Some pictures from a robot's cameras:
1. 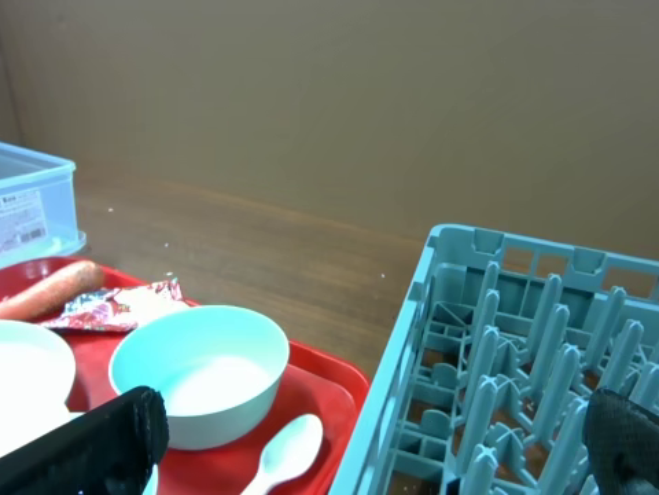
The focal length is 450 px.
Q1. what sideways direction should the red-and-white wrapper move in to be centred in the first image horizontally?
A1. right

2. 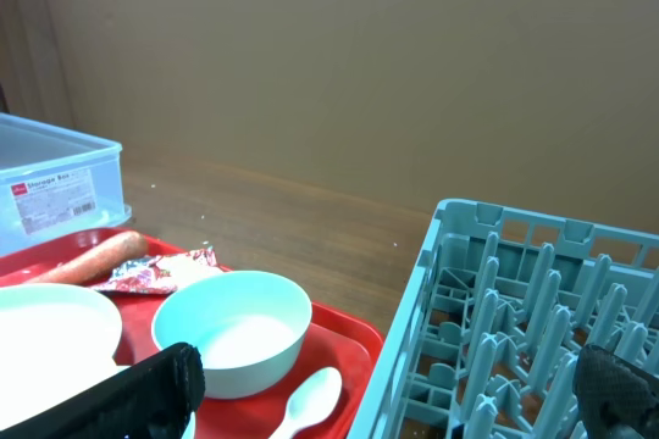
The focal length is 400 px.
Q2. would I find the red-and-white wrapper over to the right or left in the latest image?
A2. left

